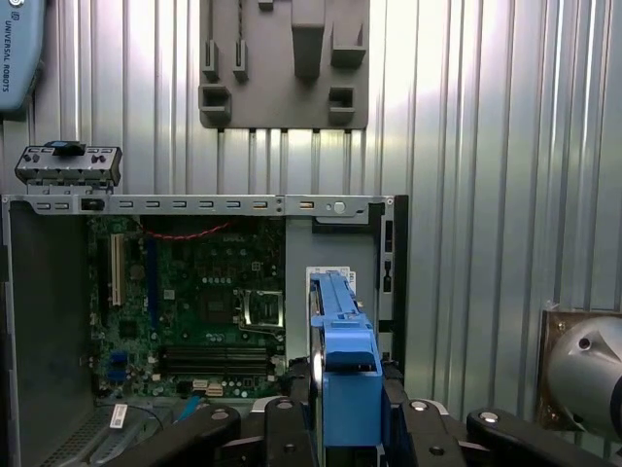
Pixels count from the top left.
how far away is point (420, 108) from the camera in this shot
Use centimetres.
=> 47.8 cm.
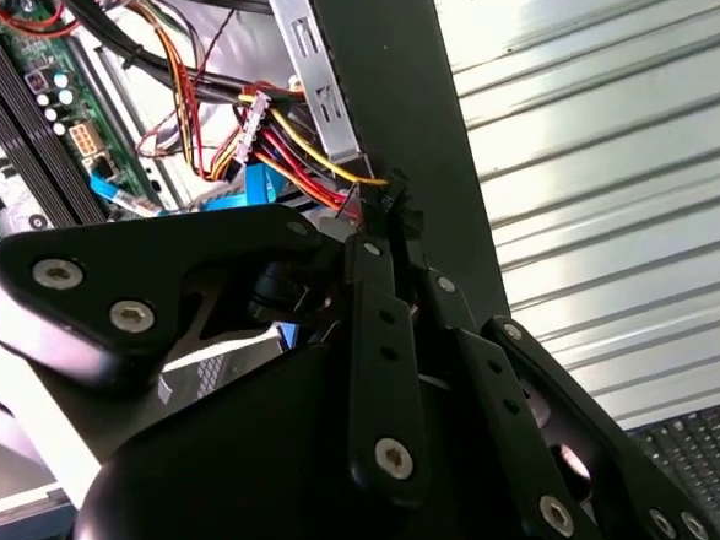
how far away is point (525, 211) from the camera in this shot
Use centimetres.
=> 37.4 cm.
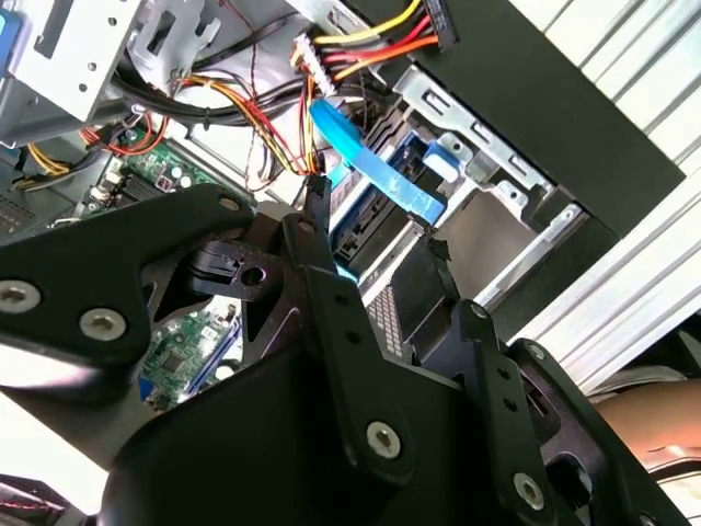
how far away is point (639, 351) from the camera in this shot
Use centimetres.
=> 43.7 cm.
